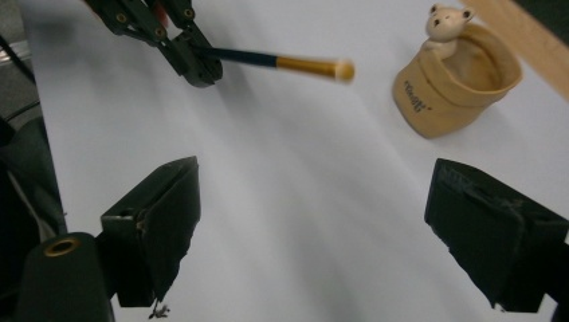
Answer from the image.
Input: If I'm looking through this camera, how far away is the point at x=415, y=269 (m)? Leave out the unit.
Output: 0.240
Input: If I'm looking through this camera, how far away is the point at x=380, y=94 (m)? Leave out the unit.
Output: 0.312
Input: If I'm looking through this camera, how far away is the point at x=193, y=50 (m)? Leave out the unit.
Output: 0.206
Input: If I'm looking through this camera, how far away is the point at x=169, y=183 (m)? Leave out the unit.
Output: 0.076
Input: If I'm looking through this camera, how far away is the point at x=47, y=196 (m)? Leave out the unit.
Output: 0.293
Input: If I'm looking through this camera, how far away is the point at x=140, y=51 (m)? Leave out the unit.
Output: 0.326
